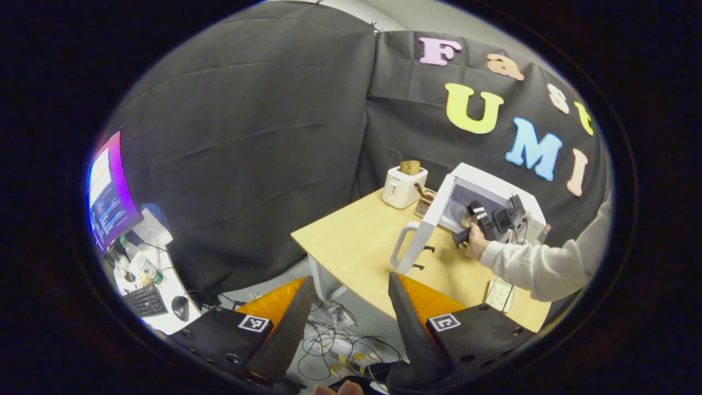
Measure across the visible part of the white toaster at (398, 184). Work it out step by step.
Real size ≈ 14.8 cm
Opposite edges: (385, 181), (416, 189)
Size in pixels = √((416 − 385)² + (189 − 181)²) = 32 px
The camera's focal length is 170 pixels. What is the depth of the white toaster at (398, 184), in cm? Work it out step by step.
Depth = focal length × real size / size in pixels = 170 × 14.8 / 32 = 78.6 cm
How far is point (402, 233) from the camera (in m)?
0.402
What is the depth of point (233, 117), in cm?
54.0
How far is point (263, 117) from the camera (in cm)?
64.4
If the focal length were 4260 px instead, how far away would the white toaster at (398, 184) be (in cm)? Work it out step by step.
Depth = focal length × real size / size in pixels = 4260 × 14.8 / 32 = 1970.2 cm
